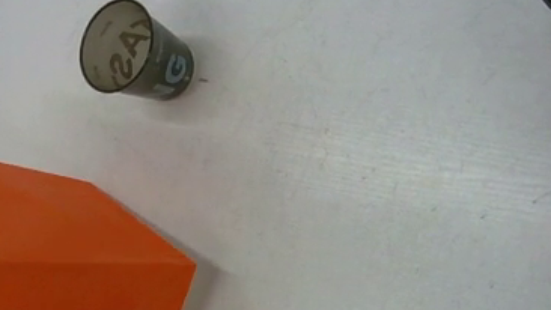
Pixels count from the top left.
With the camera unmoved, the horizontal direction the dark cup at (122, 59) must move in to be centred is right.
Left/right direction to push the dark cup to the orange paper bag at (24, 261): left.
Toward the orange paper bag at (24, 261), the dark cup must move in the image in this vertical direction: down.
